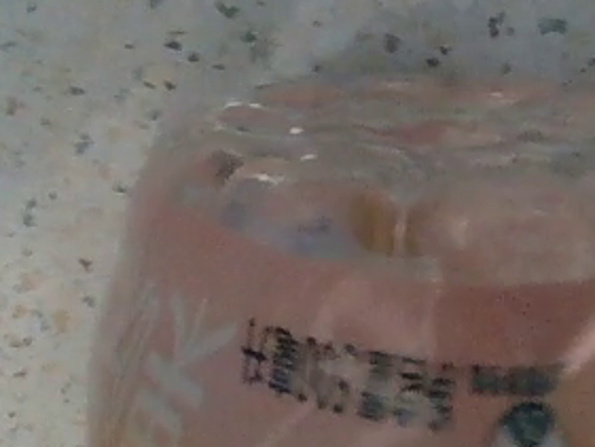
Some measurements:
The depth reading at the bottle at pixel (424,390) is 6.9cm.
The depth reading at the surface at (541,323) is 6.8cm.
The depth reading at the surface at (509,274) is 6.9cm.
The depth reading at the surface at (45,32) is 12.9cm.
